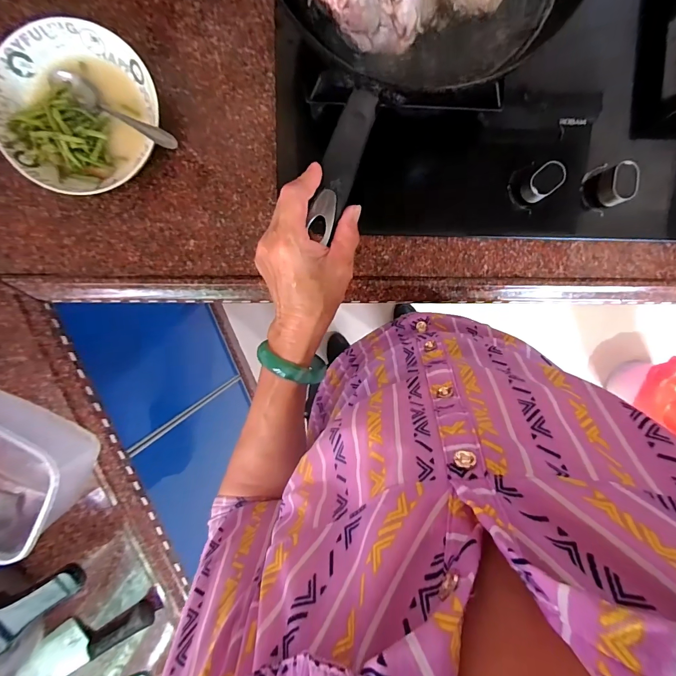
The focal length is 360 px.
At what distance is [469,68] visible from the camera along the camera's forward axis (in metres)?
0.373

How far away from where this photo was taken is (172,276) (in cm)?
49.7

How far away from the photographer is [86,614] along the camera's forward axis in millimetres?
541

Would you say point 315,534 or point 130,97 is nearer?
point 315,534

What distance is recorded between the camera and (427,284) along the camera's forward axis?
1.590 feet

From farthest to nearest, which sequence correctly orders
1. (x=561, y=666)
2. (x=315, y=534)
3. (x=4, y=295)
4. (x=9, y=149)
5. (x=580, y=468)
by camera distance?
(x=4, y=295), (x=9, y=149), (x=315, y=534), (x=580, y=468), (x=561, y=666)

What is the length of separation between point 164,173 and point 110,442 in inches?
14.66

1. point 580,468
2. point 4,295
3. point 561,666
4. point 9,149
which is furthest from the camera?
point 4,295

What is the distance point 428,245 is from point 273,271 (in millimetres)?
274

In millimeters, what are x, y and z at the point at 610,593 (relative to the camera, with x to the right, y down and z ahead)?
(109, 102, 136)

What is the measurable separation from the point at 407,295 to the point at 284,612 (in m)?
0.384

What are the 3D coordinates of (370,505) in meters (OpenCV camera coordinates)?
(0.020, 0.095, 0.203)

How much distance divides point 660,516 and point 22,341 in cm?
67.3

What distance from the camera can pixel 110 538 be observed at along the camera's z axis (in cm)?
54.0

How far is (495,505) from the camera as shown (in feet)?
0.564

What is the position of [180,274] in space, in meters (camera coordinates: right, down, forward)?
(-0.205, -0.084, 0.495)

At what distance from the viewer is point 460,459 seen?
198 millimetres

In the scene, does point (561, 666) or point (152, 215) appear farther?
point (152, 215)

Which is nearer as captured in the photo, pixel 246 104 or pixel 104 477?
pixel 246 104

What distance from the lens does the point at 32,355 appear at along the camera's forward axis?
50.5 centimetres

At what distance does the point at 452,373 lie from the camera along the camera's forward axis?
287 mm

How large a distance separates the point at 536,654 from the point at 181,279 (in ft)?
1.641

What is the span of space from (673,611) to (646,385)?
121.9 cm
